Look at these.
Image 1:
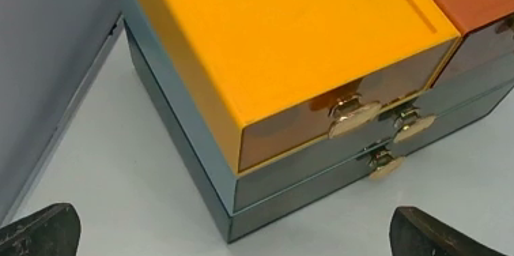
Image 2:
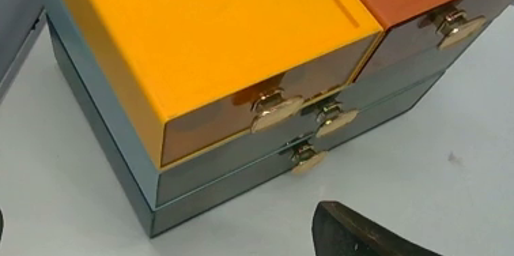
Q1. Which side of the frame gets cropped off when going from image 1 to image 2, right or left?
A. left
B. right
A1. A.

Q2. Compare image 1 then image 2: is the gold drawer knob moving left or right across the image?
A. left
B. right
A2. A.

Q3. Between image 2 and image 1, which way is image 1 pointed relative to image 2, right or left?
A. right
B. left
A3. B.

